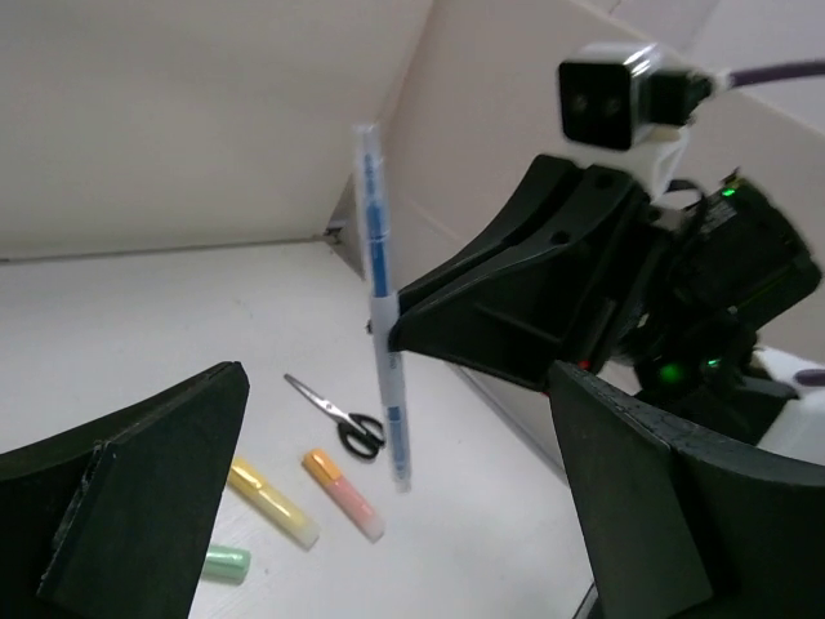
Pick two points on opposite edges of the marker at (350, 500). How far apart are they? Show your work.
Real size ≈ 11.8 cm
Edges: (309, 453), (381, 535)
Apparent size = √((381 - 309)² + (535 - 453)²) = 109 px
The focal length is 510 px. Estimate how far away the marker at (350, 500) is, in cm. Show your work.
Depth = focal length × real size / apparent size = 510 × 11.8 / 109 = 55.2 cm
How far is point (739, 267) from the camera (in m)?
0.262
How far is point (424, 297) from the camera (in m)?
0.188
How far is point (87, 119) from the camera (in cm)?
55.1
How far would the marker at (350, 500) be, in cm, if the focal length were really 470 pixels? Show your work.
Depth = focal length × real size / apparent size = 470 × 11.8 / 109 = 50.9 cm
